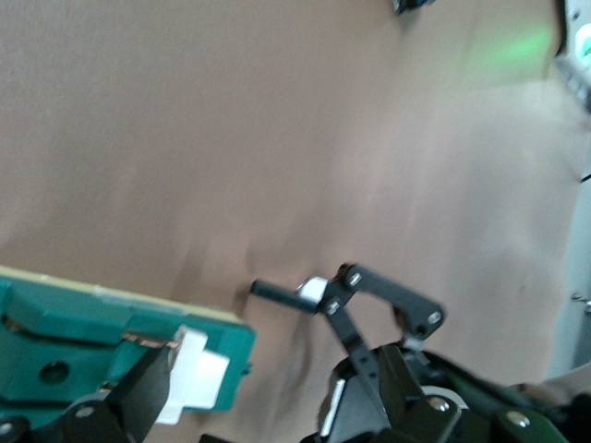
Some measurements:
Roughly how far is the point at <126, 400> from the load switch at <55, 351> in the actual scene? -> 0.031 meters
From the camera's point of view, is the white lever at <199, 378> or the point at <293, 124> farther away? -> The point at <293, 124>
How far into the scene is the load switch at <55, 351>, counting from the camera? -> 0.120 meters
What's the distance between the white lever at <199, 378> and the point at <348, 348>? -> 0.069 meters
